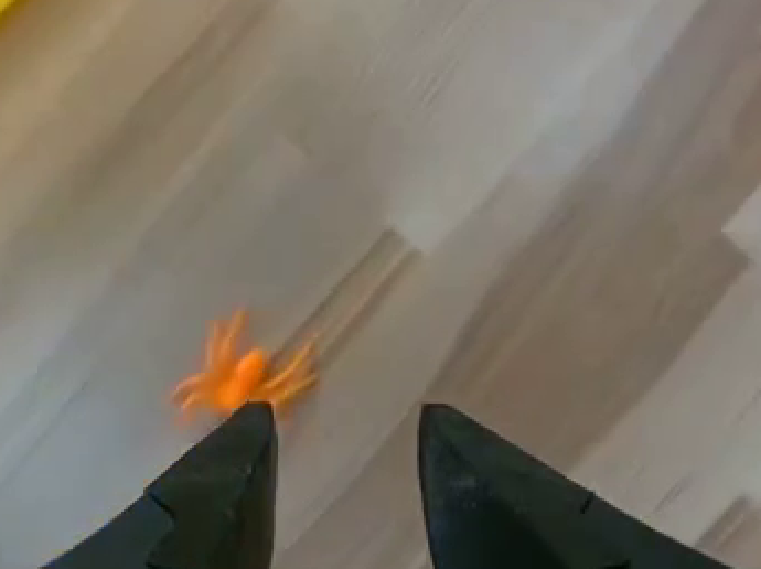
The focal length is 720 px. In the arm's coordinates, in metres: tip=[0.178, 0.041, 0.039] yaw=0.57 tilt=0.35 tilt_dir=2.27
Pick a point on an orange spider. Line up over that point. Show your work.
Orange spider: pixel (237, 376)
Going straight down, the gripper lands at: (345, 401)
Error right in the picture: about -0.025 m
Error up in the picture: about 0.006 m
Picture right, in the arm's axes = (cos(yaw), sin(yaw)) = (cos(0.57), sin(0.57)) = (0.842, 0.540)
Picture up, in the arm's axes = (-sin(yaw), cos(yaw)) = (-0.540, 0.842)
Move = error right * picture right + error up * picture up = -0.025 * (0.842, 0.540) + 0.006 * (-0.540, 0.842) = (-0.024, -0.008) m
Target = tip + move = (0.178, 0.041) + (-0.024, -0.008) = (0.154, 0.033) m
Distance to move = sqrt((-0.024)^2 + (-0.008)^2) = 0.025 m
Lined up already (within 0.02 m)? 0.025 >= 0.02, so no
